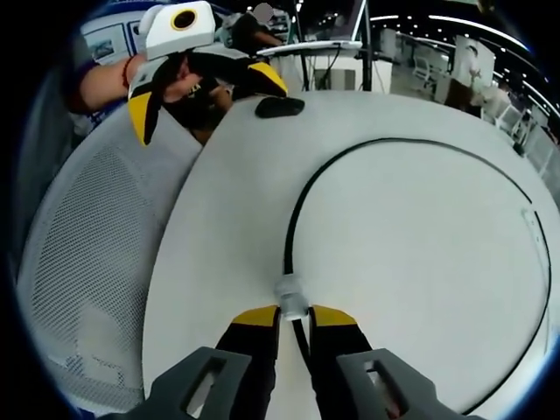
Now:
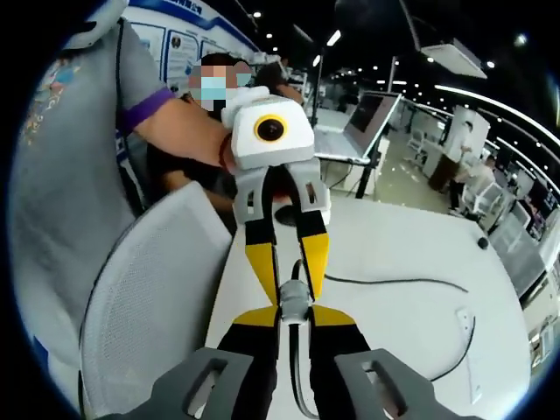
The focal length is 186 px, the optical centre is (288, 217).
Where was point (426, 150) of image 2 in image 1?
[434, 78]
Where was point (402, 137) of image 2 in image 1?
[406, 70]
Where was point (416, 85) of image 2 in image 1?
[409, 17]
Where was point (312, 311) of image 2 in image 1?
on the gripper
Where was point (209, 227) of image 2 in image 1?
[165, 134]
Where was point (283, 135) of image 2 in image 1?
moved
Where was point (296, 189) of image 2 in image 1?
moved
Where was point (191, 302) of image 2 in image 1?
[138, 226]
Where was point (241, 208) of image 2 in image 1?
moved
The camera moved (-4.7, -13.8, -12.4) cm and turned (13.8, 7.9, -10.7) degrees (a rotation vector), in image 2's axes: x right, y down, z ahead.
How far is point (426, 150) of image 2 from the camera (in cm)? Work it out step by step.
Same point in image 1: (434, 78)
Lens distortion: too large to triangulate
Depth by eye ~ 322.2 cm
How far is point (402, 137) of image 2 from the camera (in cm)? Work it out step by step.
Same point in image 1: (406, 70)
Lens distortion: too large to triangulate
Depth by eye ~ 394.2 cm
